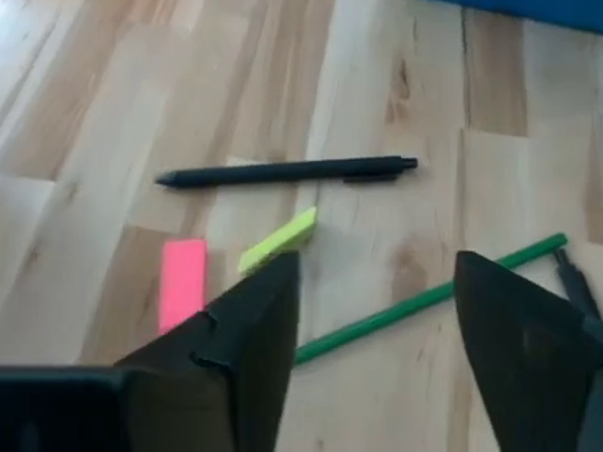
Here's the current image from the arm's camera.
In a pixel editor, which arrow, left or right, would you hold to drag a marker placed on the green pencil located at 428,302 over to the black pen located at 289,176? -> left
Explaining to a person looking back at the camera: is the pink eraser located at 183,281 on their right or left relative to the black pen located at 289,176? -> right
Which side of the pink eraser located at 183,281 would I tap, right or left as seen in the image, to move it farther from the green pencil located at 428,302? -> right
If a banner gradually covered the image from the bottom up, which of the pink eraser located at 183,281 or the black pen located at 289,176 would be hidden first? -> the pink eraser
